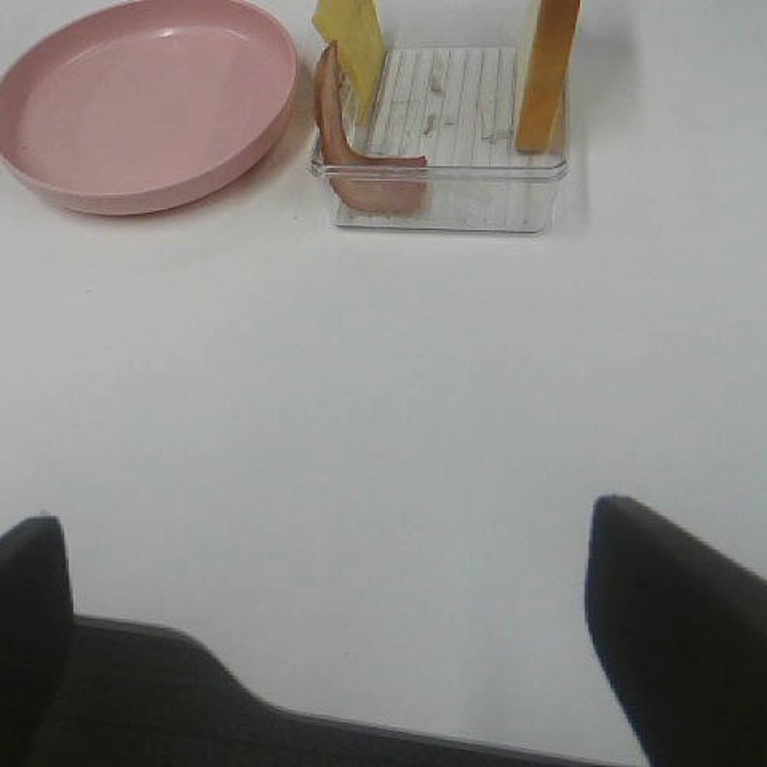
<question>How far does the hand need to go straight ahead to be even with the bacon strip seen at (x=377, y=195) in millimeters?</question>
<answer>335</answer>
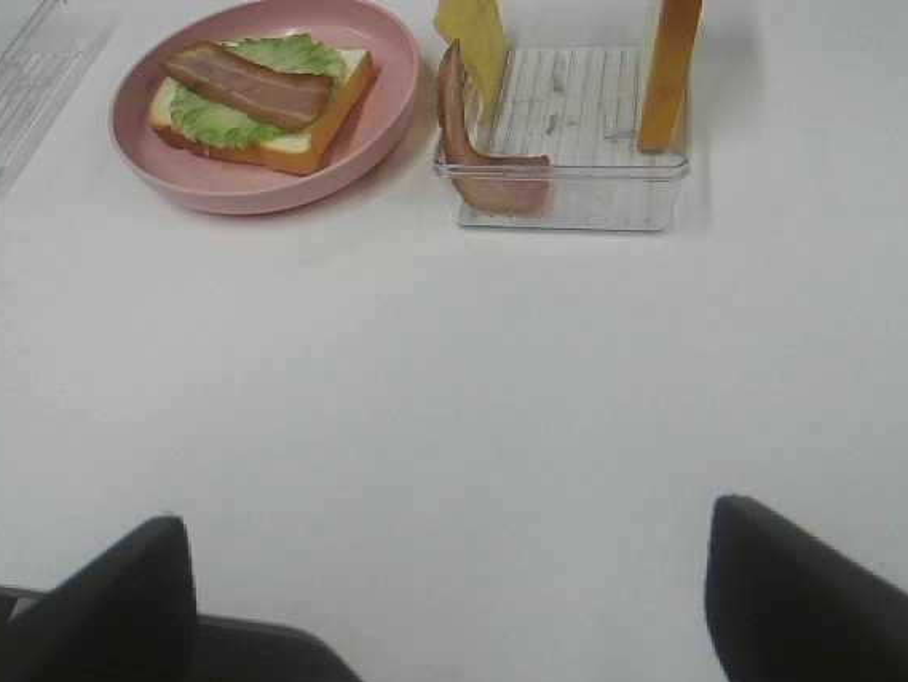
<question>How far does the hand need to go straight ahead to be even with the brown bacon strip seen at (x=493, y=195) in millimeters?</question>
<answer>336</answer>
